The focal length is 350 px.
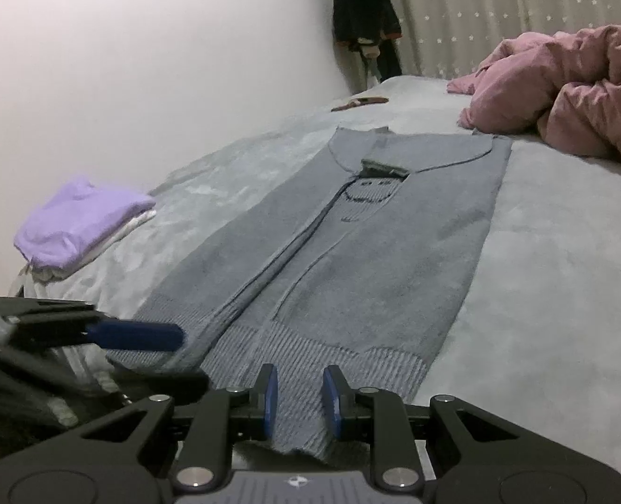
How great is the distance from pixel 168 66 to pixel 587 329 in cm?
159.3

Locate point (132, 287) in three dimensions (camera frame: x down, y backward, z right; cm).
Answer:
(3.0, -29.7, -16.7)

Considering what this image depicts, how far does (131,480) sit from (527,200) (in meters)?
0.382

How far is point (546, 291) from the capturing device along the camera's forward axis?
19.6 centimetres

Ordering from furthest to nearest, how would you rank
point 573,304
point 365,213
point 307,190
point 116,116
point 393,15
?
point 393,15 → point 116,116 → point 307,190 → point 365,213 → point 573,304

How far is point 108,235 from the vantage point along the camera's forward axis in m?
0.391

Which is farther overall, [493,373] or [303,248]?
[303,248]

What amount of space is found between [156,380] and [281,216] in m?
0.248

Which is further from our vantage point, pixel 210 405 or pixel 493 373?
pixel 493 373

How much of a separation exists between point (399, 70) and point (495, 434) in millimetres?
2739

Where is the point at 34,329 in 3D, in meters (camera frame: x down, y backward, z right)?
(0.038, -0.145, -0.153)

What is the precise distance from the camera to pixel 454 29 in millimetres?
1937

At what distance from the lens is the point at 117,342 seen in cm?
17.2

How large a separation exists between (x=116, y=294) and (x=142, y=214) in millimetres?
180

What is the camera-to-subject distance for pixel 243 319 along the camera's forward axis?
229 millimetres

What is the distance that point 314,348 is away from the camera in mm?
176

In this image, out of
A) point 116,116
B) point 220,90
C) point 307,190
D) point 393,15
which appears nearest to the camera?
point 307,190

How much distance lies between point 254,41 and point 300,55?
1.365ft

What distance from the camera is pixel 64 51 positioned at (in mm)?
866

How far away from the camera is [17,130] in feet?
2.628

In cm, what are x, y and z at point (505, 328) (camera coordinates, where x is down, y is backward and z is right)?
(4.2, -17.9, 11.6)

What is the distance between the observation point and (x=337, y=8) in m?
2.051

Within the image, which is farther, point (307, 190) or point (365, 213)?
point (307, 190)
